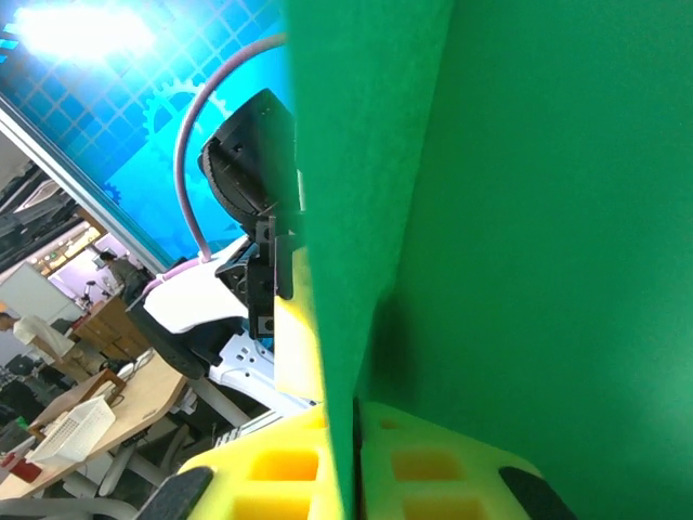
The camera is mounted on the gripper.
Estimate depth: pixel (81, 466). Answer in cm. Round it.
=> About 158 centimeters from the camera.
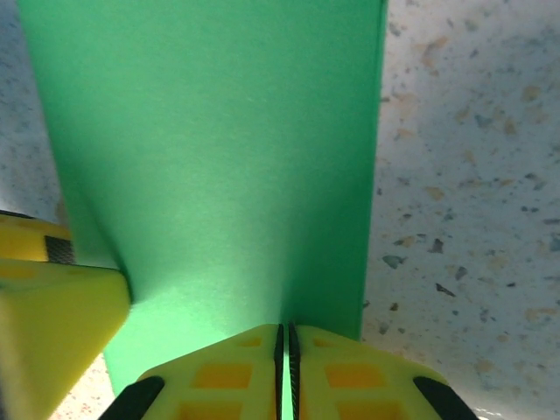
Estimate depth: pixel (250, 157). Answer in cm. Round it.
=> About 8 centimeters from the camera.
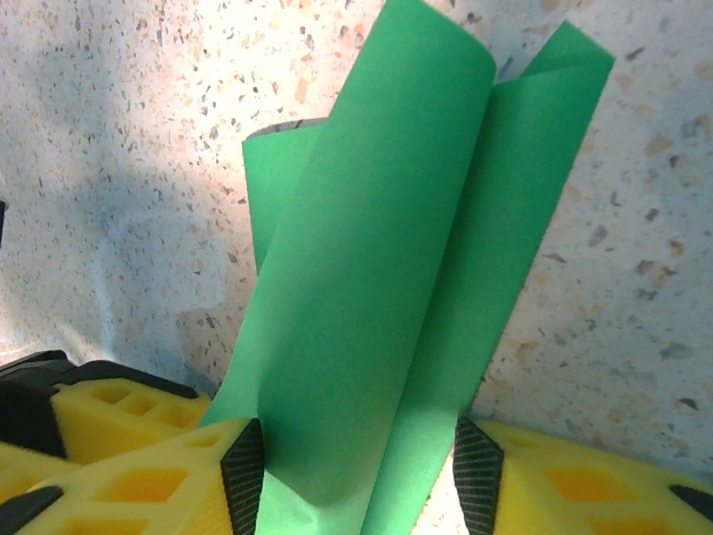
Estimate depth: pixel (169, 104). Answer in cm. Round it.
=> About 13 centimeters from the camera.
